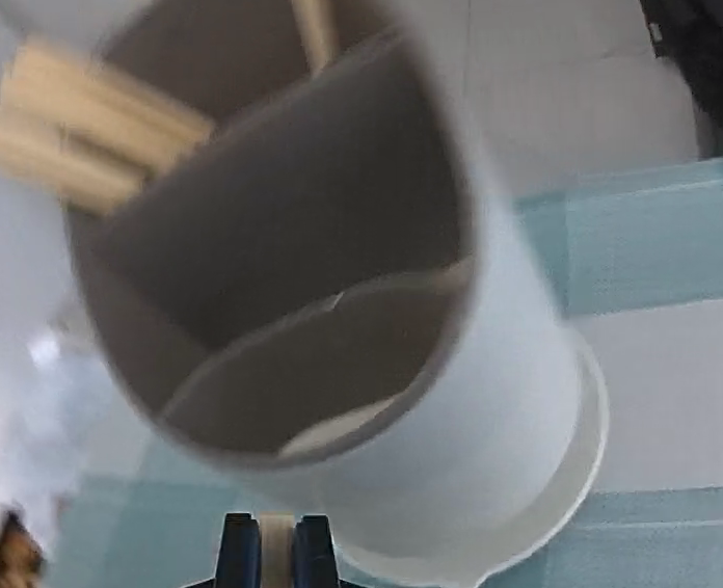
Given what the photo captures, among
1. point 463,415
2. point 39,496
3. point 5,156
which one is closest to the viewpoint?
point 463,415

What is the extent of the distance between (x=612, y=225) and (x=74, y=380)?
2.846 ft

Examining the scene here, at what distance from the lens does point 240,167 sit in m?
0.158

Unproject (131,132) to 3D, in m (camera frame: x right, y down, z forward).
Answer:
(-0.065, -0.048, 0.173)

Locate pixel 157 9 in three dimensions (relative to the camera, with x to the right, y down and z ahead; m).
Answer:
(-0.056, -0.084, 0.165)

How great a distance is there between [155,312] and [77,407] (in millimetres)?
830

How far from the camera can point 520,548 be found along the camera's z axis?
0.180 meters

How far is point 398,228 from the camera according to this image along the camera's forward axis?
0.563 ft

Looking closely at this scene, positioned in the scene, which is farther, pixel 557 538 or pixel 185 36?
pixel 557 538

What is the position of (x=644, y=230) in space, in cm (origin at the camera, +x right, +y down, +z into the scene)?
(12.1, -2.9, 25.4)

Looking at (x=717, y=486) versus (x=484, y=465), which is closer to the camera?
(x=484, y=465)

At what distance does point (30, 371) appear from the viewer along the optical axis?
3.523 ft

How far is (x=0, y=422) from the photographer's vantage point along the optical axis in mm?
998

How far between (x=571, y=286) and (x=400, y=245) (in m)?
0.111

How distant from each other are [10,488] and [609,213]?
92.9cm

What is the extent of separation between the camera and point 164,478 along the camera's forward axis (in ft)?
0.969

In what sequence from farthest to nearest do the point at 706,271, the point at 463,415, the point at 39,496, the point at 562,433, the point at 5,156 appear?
the point at 39,496, the point at 706,271, the point at 562,433, the point at 5,156, the point at 463,415

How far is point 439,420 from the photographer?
134 millimetres

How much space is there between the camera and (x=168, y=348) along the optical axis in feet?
0.573

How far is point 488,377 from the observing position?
5.49 inches

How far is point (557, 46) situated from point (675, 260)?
40.79 inches

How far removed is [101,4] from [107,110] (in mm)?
1518

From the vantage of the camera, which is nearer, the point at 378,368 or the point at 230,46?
the point at 378,368
